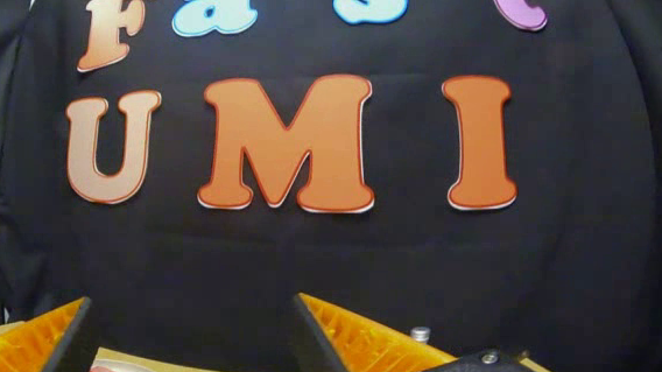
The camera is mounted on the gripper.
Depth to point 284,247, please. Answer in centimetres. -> 77.3 cm
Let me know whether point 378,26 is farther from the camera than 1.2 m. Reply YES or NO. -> NO
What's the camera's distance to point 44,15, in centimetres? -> 92.0 cm
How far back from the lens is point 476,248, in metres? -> 0.742 m
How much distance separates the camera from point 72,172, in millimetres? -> 841 mm
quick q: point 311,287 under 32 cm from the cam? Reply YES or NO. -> NO
